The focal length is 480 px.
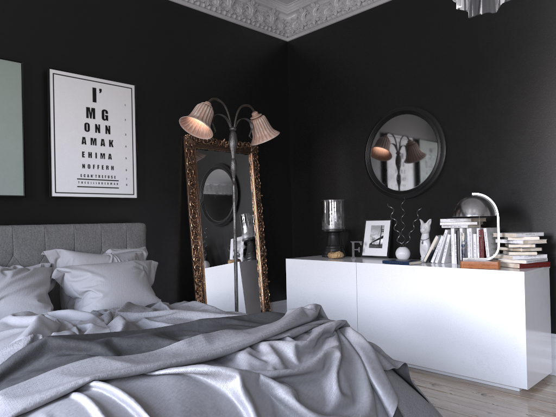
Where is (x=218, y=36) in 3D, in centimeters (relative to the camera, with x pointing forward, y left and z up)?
(525, 65, 198)

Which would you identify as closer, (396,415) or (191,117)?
(396,415)

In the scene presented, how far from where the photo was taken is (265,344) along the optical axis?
231 centimetres

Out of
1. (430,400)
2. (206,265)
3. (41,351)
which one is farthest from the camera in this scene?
(206,265)

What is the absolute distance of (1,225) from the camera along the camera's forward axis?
3.62 meters

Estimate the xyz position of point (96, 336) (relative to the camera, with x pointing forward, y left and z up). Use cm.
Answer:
(221, 83, -54)

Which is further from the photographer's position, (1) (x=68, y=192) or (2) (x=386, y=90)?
(2) (x=386, y=90)

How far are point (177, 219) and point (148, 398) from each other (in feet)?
10.4

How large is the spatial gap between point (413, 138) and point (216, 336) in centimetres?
320

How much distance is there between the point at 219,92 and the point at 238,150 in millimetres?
659

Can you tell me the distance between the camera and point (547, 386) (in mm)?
3601

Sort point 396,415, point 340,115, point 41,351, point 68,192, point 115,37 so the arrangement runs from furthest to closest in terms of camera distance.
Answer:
point 340,115, point 115,37, point 68,192, point 396,415, point 41,351

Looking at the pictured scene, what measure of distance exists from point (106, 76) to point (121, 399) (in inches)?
134

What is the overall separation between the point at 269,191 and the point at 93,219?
2.15m

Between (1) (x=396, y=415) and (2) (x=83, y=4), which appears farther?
(2) (x=83, y=4)

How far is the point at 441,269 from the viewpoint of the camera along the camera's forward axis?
3879 mm

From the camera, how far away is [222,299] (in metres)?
5.00

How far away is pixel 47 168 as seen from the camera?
3982 mm

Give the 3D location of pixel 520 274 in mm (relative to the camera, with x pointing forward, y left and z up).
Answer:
(3444, -1738, -403)

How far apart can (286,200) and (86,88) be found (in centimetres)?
266

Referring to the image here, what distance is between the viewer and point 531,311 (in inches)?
138

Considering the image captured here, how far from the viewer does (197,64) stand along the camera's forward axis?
505cm

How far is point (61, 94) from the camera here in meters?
4.02
